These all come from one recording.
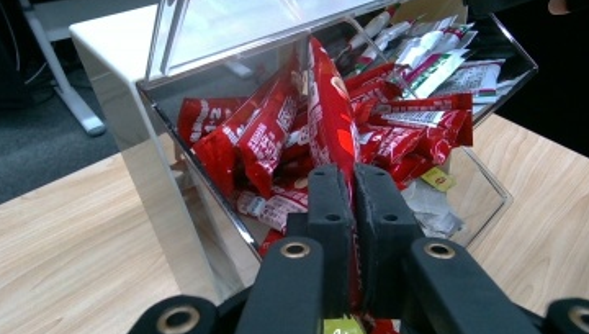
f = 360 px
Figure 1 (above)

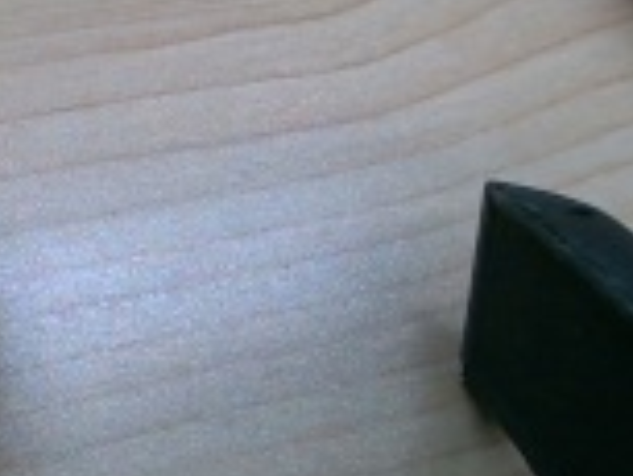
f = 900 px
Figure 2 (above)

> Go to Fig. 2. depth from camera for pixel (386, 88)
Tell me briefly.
Looks like 13.2 cm.
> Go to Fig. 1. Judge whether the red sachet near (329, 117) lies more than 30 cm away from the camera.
Nope.
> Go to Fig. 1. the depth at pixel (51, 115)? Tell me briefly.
158.9 cm from the camera.
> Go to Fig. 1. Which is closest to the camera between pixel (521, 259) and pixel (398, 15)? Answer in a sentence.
Pixel (398, 15) sits closer.
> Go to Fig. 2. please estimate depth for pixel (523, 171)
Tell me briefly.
13.0 cm from the camera.
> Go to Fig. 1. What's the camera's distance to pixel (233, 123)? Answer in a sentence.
It's 15.9 cm away.
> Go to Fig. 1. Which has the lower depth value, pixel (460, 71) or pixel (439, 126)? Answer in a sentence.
I'd say pixel (439, 126).
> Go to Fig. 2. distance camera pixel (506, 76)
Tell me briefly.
About 13.7 cm from the camera.
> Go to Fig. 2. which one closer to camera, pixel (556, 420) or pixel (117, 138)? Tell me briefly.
Pixel (556, 420), it seems.
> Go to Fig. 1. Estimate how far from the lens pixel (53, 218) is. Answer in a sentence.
The camera is 39.4 cm from pixel (53, 218).
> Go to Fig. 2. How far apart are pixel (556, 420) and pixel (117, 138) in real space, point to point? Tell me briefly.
About 6.7 cm, straight-line.
